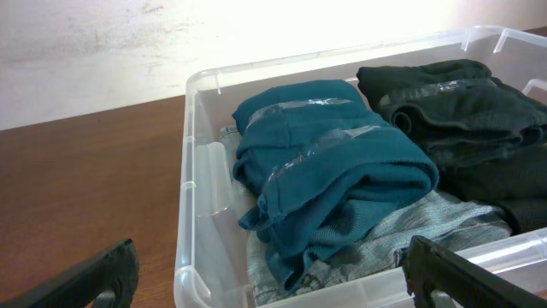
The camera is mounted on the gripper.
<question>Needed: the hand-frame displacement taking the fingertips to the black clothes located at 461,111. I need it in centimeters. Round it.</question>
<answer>right 15 cm, up 1 cm and forward 14 cm</answer>
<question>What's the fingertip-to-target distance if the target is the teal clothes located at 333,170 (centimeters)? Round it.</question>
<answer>9 cm</answer>
